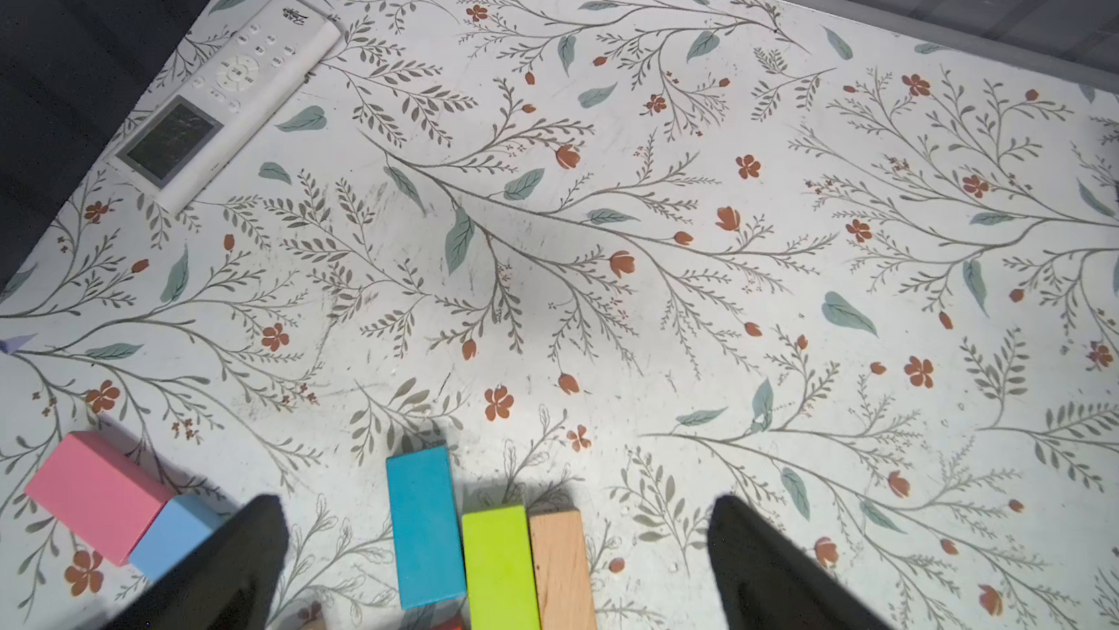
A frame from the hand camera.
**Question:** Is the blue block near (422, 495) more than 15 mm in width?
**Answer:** yes

